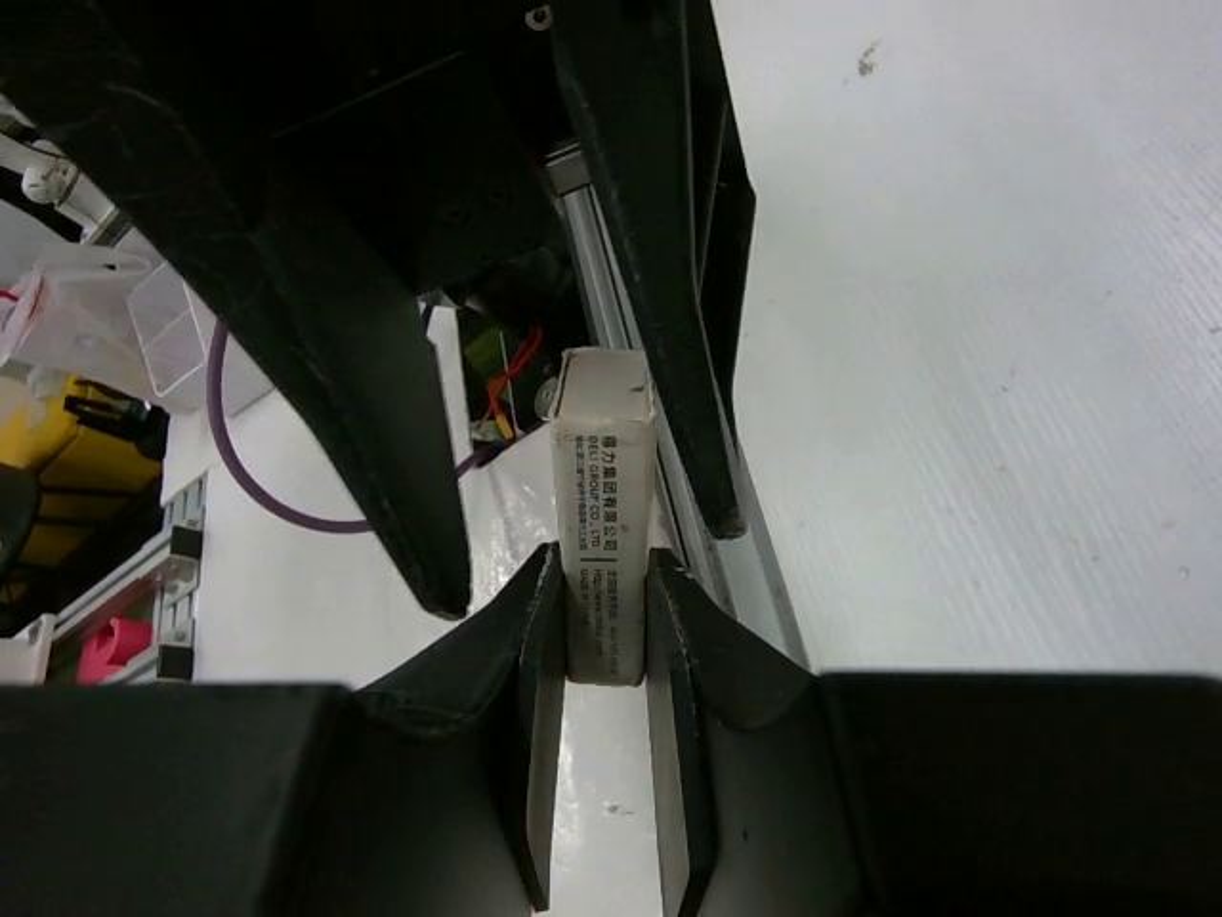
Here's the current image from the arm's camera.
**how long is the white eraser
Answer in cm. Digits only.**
6.0

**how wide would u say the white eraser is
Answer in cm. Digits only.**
1.5

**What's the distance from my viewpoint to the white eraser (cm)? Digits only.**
11.4

